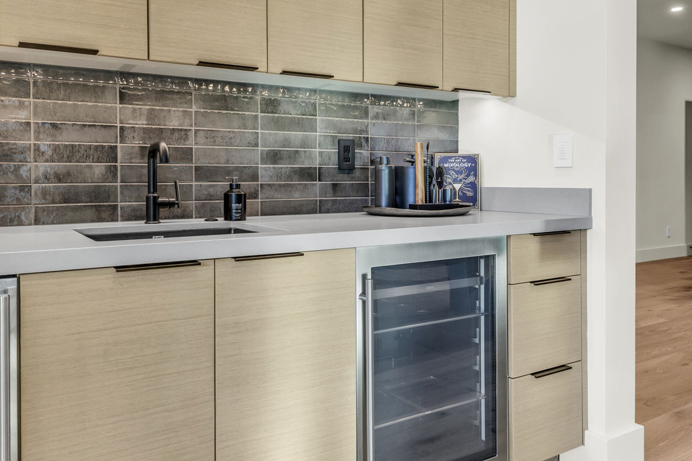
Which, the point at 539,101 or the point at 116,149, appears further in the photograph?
the point at 539,101

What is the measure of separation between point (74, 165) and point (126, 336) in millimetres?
805

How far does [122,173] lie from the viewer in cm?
186

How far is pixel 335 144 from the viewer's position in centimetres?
239

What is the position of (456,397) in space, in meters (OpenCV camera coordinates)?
(0.36, 0.56, 1.95)

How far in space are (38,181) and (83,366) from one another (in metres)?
0.80

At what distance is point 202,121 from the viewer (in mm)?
2029

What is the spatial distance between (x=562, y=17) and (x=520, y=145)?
1.78ft

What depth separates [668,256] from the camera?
26.0 ft

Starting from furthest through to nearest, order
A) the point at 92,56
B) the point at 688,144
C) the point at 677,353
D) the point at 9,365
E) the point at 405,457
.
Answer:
the point at 688,144 > the point at 677,353 > the point at 405,457 > the point at 92,56 > the point at 9,365

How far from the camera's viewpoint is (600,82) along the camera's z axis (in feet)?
6.92

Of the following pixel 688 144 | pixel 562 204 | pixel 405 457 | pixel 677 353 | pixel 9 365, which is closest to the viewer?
pixel 9 365

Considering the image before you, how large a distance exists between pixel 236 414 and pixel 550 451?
1.32m

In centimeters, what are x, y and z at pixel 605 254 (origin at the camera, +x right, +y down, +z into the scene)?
(96, 8, 217)

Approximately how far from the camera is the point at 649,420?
275cm

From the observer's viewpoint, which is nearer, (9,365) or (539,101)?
(9,365)

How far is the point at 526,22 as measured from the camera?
7.93ft

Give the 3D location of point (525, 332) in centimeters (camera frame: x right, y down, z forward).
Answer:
(63, 35, 205)

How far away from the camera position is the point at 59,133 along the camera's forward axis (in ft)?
5.69

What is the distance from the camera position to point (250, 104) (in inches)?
84.1

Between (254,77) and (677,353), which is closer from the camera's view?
(254,77)

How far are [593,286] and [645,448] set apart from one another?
31.8 inches

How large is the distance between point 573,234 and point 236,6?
1509mm
